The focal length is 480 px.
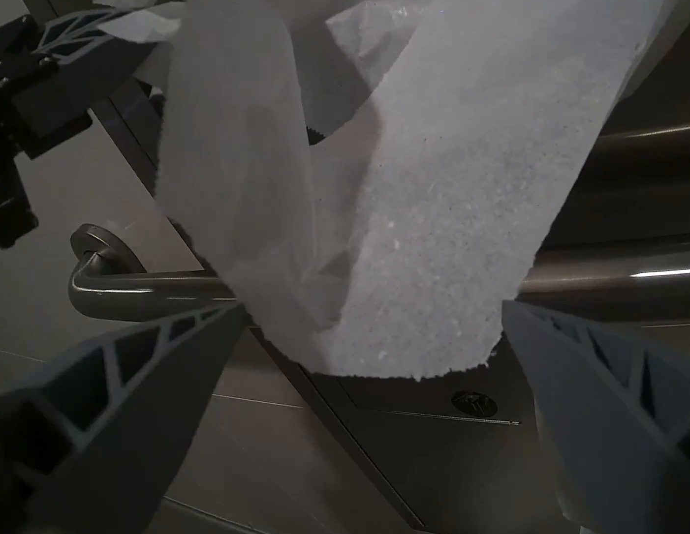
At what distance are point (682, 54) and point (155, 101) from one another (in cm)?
29.9

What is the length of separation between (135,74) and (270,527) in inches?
42.45

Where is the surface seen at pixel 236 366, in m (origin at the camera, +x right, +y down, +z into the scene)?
(-0.117, 0.108, 0.535)

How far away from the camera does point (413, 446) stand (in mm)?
495

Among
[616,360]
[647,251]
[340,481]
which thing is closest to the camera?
[616,360]

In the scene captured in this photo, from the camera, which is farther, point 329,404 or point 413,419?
point 329,404

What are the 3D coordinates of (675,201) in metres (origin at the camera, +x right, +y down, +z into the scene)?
(0.173, -0.030, 0.230)

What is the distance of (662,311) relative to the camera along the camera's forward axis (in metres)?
0.182

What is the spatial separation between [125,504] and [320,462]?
606 millimetres

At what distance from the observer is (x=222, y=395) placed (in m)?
0.609

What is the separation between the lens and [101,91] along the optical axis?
7.46 inches

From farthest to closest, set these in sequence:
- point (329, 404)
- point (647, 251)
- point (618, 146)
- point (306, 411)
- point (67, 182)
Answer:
point (306, 411)
point (329, 404)
point (67, 182)
point (618, 146)
point (647, 251)

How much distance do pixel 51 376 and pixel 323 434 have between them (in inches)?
20.64

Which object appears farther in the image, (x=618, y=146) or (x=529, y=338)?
(x=618, y=146)

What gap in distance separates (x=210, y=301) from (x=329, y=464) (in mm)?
401

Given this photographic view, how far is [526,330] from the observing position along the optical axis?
11.2cm

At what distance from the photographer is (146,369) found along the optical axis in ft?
0.289

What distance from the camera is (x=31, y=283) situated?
24.65 inches

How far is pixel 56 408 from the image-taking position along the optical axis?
77 millimetres

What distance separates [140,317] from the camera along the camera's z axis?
0.368 m

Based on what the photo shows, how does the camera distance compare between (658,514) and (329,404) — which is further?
(329,404)

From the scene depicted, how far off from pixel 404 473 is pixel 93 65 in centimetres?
51.2

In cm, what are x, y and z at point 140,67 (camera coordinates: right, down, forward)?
(-9.1, -8.5, 19.8)
